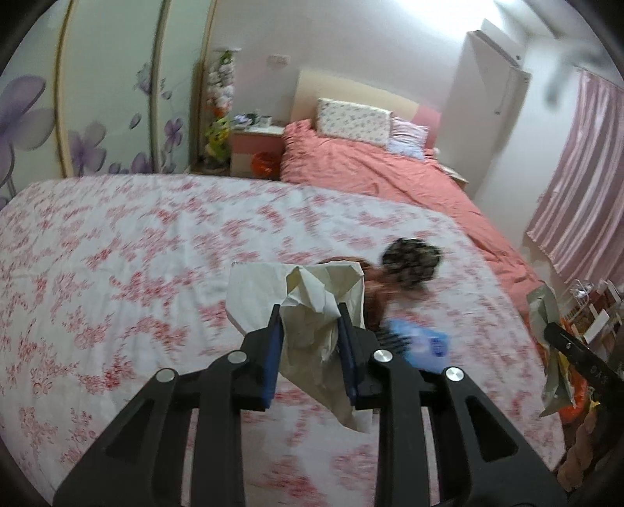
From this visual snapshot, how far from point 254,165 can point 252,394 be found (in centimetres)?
184.7

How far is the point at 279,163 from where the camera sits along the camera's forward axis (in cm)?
172.4

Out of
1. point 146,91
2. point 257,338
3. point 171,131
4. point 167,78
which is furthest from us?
point 171,131

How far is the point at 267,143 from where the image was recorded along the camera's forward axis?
1752 mm

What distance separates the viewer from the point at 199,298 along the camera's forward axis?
8.30 inches

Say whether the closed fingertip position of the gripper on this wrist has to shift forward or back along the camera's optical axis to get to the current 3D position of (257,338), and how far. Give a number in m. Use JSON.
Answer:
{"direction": "back", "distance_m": 0.043}

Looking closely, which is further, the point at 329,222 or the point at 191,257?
the point at 329,222

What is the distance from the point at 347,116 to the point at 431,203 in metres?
1.076

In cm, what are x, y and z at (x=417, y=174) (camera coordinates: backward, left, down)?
(-162.3, -80.4, -61.5)

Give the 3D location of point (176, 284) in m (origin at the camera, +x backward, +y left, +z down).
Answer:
(-0.215, 0.137, 0.030)

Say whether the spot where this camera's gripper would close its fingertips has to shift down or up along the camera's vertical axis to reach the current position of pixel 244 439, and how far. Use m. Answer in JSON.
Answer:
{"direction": "down", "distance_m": 0.096}

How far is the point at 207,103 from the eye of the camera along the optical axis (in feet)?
5.291

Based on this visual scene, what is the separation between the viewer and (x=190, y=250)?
0.253 m

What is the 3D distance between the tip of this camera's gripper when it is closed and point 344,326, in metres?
0.037

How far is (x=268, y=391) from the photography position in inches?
2.61

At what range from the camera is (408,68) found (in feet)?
5.385

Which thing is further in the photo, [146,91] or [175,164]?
[175,164]

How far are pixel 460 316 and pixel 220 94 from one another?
2.129 meters

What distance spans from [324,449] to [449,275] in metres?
0.301

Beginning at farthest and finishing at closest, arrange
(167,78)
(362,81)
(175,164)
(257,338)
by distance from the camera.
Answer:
(362,81), (175,164), (167,78), (257,338)

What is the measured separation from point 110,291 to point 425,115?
262.0 centimetres

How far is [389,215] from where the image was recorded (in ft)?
1.388

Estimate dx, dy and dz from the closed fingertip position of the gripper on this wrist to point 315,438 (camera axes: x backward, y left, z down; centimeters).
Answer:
(-0.9, -0.3, 10.1)

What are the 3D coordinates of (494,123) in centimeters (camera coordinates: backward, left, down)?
(-197.1, -227.9, -163.5)

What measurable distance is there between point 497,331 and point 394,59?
240.6 cm

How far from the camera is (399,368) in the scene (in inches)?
2.68

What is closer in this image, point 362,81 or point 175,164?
point 175,164
